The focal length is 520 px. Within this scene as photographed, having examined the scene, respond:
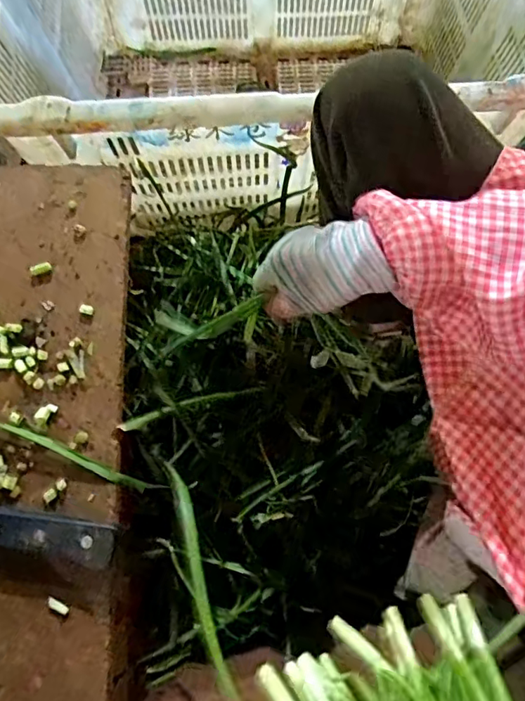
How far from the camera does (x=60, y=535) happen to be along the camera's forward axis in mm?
386

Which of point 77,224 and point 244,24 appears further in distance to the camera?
point 244,24

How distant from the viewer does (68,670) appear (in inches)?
15.14

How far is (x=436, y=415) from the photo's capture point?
425 millimetres

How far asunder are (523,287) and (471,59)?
58.8cm

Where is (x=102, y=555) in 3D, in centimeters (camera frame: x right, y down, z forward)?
(-10.6, 13.6, 38.2)

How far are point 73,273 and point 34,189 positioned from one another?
9.3cm

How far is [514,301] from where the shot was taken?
330mm

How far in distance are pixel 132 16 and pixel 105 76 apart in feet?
0.371

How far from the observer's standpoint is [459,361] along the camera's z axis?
0.432 meters

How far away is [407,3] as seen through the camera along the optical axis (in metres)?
0.807

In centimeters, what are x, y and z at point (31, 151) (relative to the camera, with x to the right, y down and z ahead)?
(-25.0, -21.9, 57.0)

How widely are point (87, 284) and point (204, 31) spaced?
659 mm

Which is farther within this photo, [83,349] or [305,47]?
[305,47]

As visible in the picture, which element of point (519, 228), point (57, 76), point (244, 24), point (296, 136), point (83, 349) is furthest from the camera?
point (244, 24)

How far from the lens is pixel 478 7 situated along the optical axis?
695 millimetres

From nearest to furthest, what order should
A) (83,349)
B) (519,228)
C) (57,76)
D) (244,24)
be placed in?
1. (519,228)
2. (83,349)
3. (57,76)
4. (244,24)

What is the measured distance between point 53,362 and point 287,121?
0.305m

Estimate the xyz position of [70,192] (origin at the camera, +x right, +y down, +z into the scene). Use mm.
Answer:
(-171, -144, 470)

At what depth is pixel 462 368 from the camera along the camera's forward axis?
43.2 cm

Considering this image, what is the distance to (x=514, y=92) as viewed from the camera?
0.473 metres

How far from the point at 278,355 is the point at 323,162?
0.742ft

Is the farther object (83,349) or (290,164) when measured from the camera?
(290,164)
